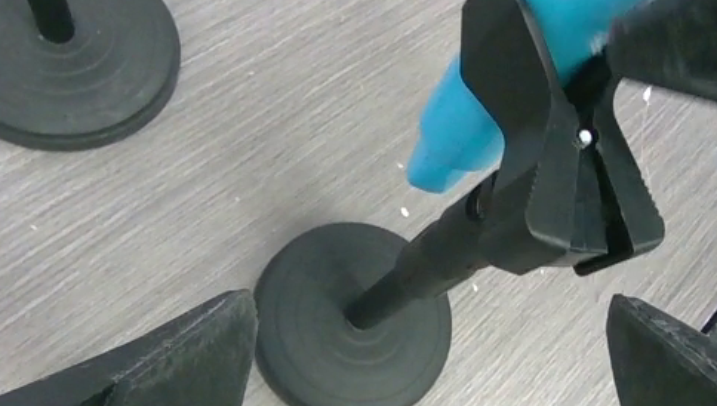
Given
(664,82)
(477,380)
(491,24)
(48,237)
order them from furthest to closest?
(477,380) → (48,237) → (491,24) → (664,82)

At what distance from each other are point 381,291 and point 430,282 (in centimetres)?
5.6

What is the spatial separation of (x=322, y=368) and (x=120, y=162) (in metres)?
0.149

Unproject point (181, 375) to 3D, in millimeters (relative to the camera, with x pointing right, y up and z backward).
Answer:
(-29, -29, -111)

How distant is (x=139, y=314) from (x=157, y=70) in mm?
127

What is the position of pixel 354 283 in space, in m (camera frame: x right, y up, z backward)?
(-0.001, -0.043, -0.343)

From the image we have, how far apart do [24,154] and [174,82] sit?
8.2 cm

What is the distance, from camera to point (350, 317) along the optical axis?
33.1 cm

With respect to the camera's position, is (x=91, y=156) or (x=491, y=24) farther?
(x=91, y=156)

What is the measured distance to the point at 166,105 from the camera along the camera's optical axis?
36.5cm

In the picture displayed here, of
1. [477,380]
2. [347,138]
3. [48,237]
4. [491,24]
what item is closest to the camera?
[491,24]

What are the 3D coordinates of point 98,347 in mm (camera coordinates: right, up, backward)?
(-121, -69, -317)

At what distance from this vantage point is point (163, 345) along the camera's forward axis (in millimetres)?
108

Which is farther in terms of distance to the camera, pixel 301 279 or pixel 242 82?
pixel 242 82

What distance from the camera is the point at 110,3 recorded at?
1.170 feet

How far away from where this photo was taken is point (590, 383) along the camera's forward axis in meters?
0.378

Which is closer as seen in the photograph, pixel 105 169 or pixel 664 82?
pixel 664 82

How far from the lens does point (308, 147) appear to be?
38.0cm

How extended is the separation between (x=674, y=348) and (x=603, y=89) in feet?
0.234

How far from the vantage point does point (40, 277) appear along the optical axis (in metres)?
0.321

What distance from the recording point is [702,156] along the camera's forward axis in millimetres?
465

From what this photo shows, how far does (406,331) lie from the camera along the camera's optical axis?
0.342m

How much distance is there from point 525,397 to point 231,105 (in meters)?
0.239
